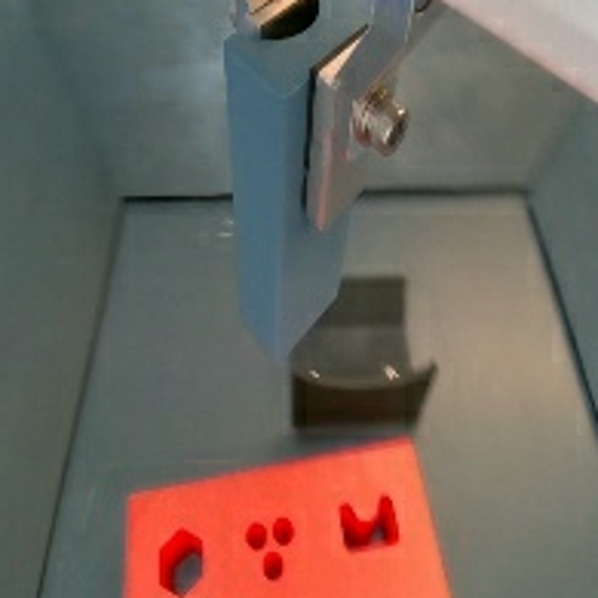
Between the surface at (274, 510) and the surface at (458, 455), the one that comes first in depth is the surface at (274, 510).
As the crow flies, the surface at (443, 470) to the surface at (513, 207) is 28 centimeters.
Straight-line distance, the surface at (274, 510) to the surface at (513, 387): 26 centimeters.
